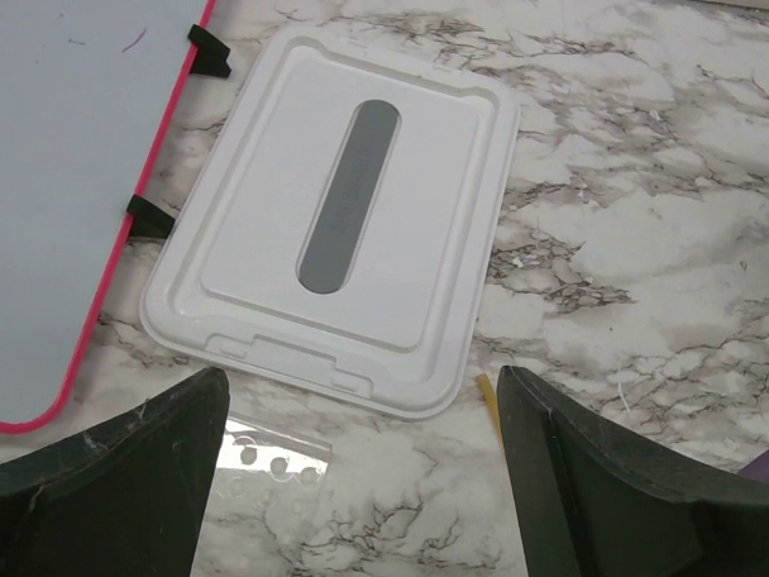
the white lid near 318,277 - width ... 21.0 cm
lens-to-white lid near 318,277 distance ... 36.7 cm
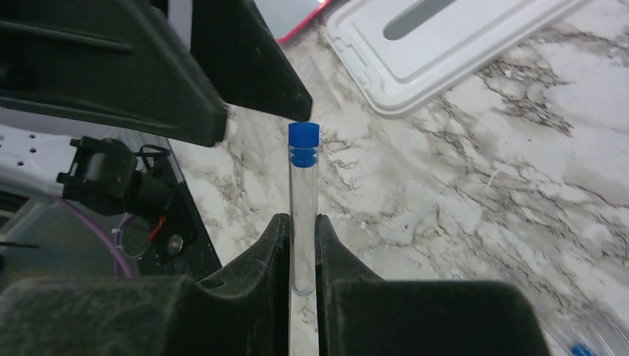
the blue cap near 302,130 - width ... 1.2 cm
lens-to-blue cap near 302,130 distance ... 12.5 cm
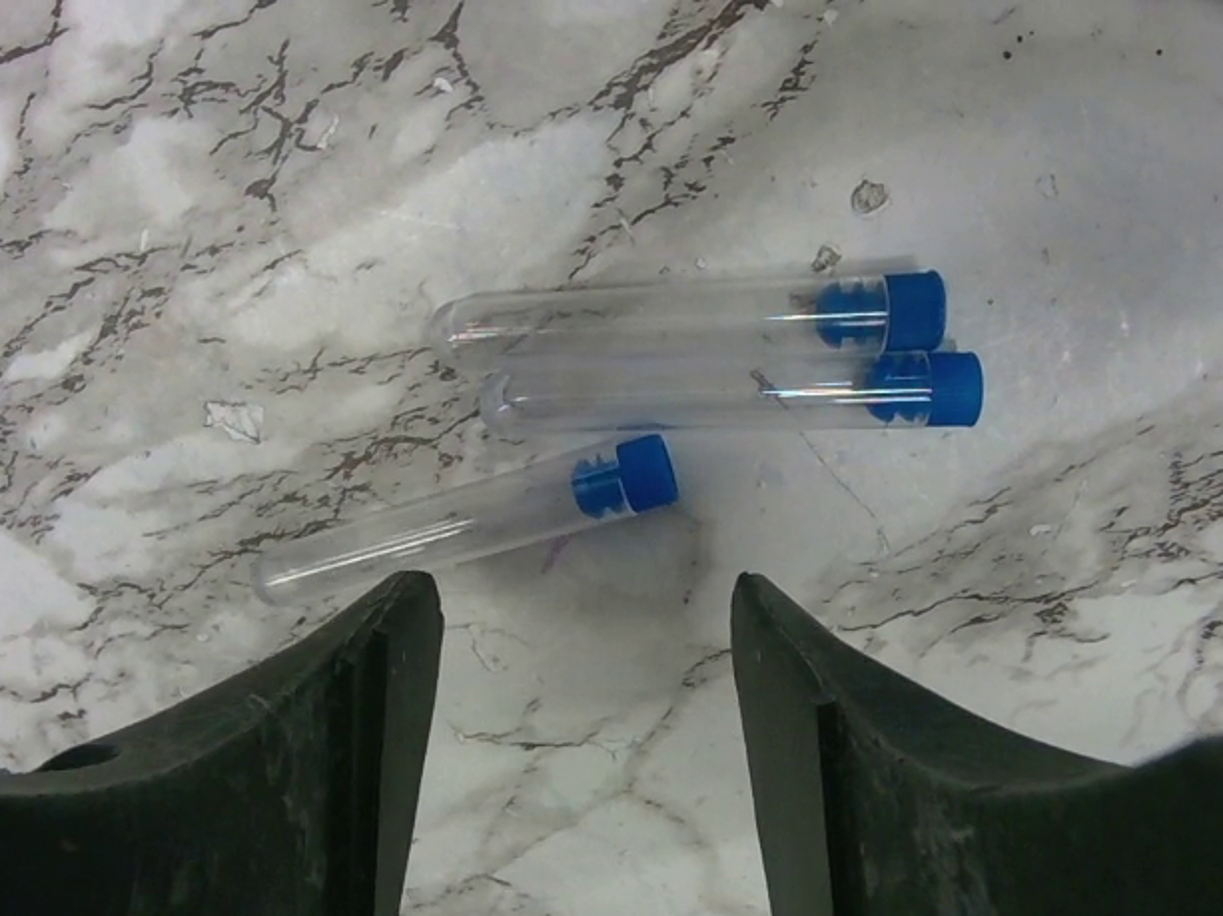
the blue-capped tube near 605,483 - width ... 1.4 cm
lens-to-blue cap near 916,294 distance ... 13.6 cm
